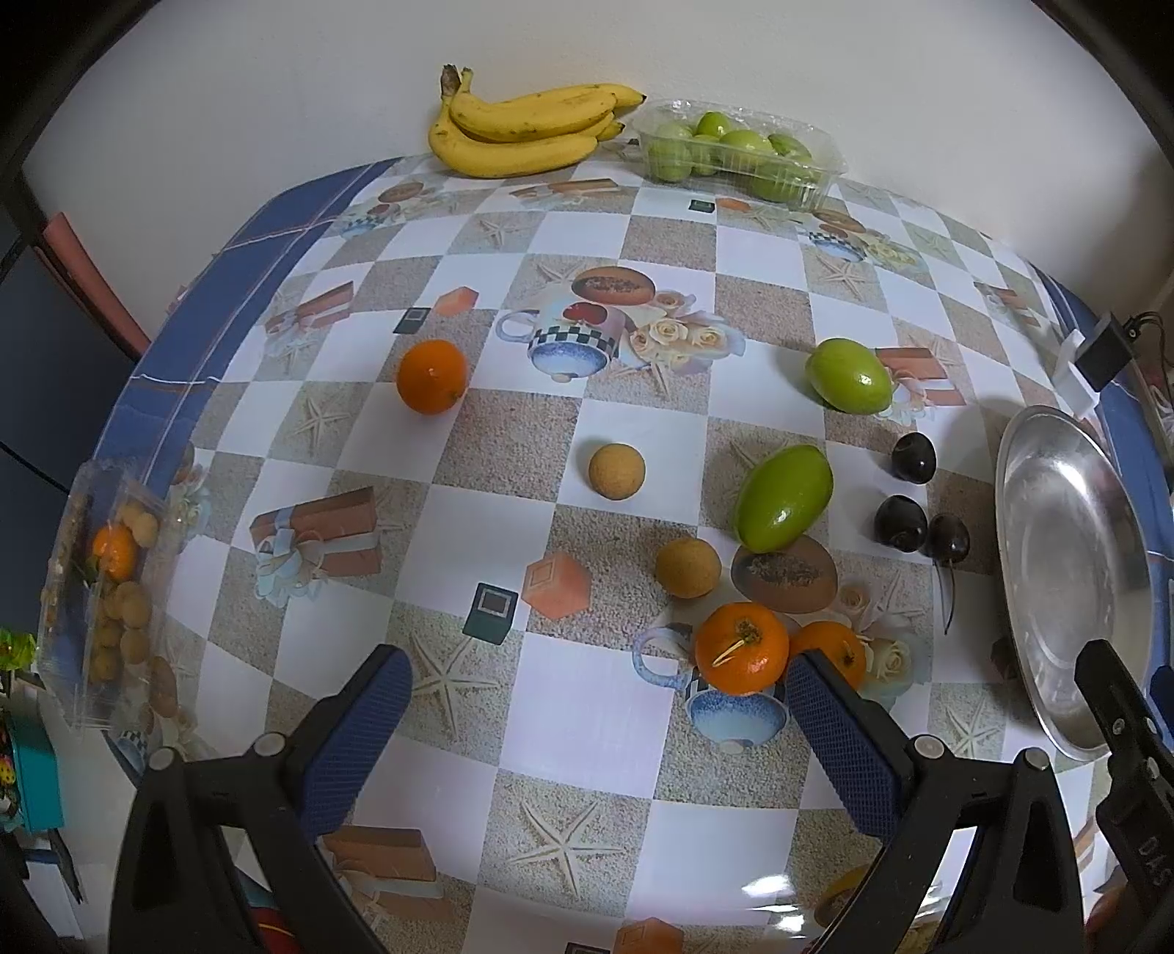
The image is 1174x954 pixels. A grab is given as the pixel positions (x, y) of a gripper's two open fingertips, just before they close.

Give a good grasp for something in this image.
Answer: [[735, 462], [812, 558]]

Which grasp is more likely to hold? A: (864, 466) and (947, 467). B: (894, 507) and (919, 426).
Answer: A

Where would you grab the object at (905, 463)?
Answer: [[881, 431], [935, 500]]

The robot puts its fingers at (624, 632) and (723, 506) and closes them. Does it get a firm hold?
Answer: No

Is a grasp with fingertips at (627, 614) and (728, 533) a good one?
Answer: No

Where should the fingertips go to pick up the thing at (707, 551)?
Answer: [[635, 545], [734, 602]]

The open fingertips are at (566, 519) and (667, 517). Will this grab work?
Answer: No

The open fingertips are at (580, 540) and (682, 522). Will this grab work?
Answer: No

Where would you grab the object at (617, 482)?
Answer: [[568, 480], [666, 479]]

